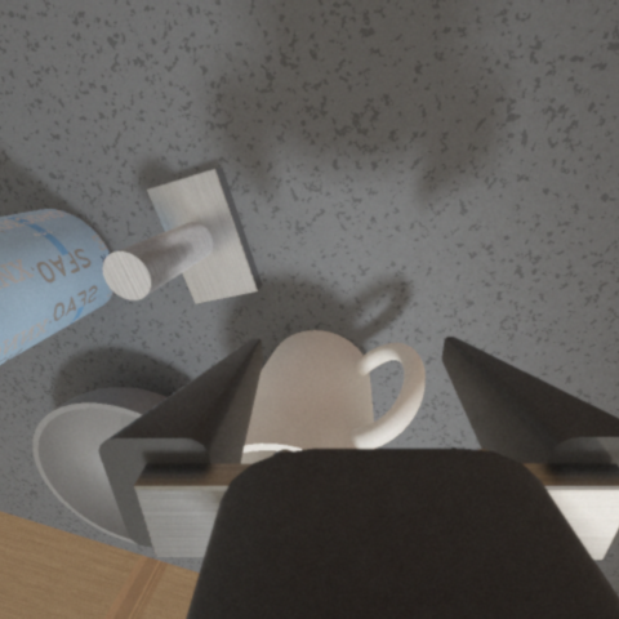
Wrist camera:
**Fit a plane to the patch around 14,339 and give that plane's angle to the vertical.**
1 deg

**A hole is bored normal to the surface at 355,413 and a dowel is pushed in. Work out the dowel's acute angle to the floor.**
2 deg

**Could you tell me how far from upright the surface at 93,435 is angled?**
51 deg

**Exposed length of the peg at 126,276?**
6.7 centimetres

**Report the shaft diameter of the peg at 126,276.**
2.3 centimetres

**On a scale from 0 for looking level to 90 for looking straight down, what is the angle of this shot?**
63 deg

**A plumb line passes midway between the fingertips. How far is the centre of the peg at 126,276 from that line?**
10.4 centimetres

